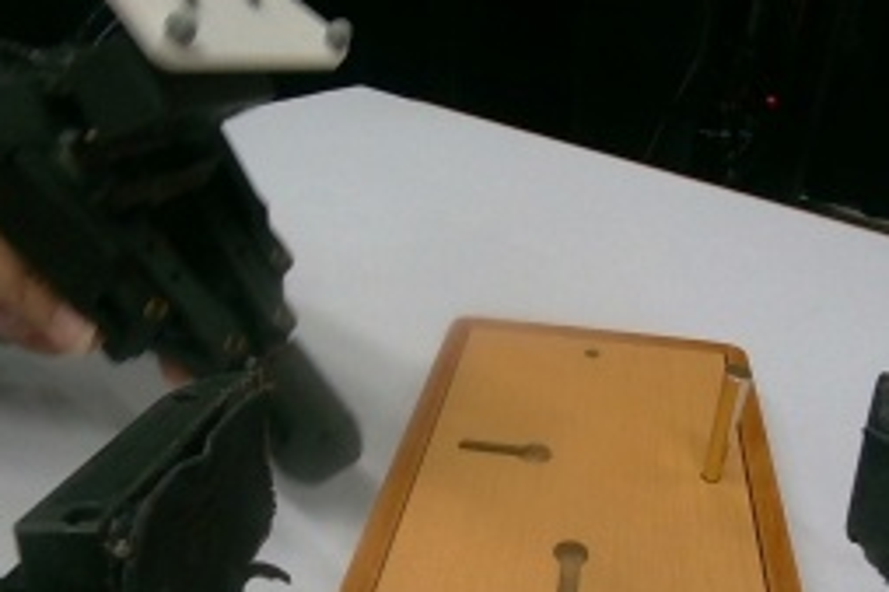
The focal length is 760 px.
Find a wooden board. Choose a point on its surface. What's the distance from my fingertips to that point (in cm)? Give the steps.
Where the fingertips would meet: at (545, 425), depth ≈ 11.2 cm
Wooden board: at (586, 453), depth ≈ 24.9 cm
Forward = object depth - fingertip depth = 24.9 - 11.2 = 13.7 cm
Right of the fingertips ≈ 2.4 cm
Down from the fingertips ≈ 1.7 cm
Distance = sqrt(forward^2 + right^2 + down^2) = sqrt(13.7^2 + 2.4^2 + 1.7^2) = 14.0 cm
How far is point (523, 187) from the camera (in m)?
0.522
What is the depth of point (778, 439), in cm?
29.3
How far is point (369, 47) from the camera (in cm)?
157.0
